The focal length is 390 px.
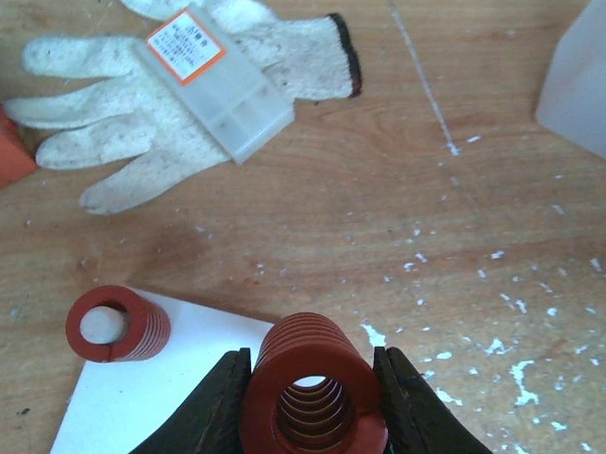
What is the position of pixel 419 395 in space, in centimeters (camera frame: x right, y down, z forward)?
(2.0, 2.9, 6.6)

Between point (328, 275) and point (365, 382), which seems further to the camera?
point (328, 275)

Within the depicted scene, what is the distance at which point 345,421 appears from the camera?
85mm

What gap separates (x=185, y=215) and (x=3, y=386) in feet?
0.41

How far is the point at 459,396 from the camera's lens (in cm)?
22.4

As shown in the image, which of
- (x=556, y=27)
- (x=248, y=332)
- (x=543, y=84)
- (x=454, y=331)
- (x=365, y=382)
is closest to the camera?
(x=365, y=382)

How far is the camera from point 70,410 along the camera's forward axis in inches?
7.34

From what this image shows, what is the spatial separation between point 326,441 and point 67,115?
242mm

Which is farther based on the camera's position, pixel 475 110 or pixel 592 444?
pixel 475 110

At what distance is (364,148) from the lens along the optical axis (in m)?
0.26

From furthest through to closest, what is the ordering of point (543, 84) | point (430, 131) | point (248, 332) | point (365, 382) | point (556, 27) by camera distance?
1. point (556, 27)
2. point (543, 84)
3. point (430, 131)
4. point (248, 332)
5. point (365, 382)

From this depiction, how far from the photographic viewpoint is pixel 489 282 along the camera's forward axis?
0.812ft

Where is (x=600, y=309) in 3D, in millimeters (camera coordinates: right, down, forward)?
(197, 55, 251)

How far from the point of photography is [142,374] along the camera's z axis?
0.639 feet

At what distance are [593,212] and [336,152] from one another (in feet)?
0.62

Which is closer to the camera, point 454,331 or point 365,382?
point 365,382

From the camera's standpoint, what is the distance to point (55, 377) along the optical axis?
0.20 m

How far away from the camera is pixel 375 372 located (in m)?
0.09

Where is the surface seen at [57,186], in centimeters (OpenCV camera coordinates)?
(-14.4, -2.4, 23.1)

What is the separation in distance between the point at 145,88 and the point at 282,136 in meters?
0.09

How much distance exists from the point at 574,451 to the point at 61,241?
0.32 m

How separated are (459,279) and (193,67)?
0.21 m

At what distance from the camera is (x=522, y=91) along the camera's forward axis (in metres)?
0.30
